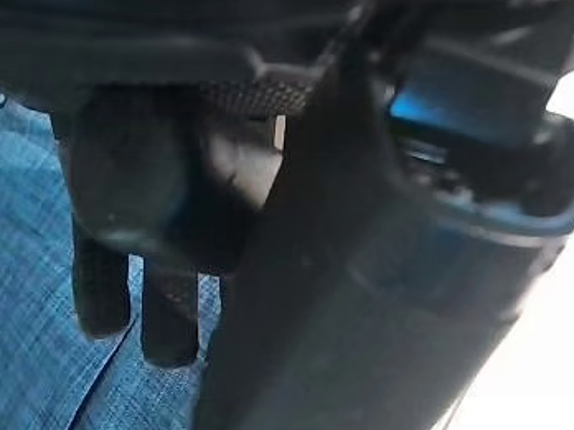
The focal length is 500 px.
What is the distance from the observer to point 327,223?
1.94 inches

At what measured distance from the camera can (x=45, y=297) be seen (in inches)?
11.35

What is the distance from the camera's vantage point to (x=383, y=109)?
49 mm

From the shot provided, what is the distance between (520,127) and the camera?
0.05 m

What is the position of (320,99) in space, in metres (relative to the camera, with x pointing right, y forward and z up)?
(0.003, 0.055, 0.012)

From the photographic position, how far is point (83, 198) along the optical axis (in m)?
0.06

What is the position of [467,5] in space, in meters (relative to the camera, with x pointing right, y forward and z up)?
(0.016, 0.051, 0.019)

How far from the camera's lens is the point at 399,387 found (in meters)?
0.05

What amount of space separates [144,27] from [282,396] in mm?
40

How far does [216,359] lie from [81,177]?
2.9 centimetres

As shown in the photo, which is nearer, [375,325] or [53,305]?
[375,325]

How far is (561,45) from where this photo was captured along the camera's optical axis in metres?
0.05

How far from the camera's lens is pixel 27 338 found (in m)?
0.28

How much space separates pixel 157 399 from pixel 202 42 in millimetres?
206

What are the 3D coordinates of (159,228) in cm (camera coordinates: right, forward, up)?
(-1.5, 5.9, -0.2)

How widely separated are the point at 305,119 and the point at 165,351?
81 mm

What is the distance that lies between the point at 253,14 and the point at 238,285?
30mm

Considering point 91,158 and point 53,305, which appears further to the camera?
point 53,305

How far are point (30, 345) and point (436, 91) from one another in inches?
11.78

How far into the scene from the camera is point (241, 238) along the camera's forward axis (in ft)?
0.22

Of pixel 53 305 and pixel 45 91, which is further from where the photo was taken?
pixel 53 305
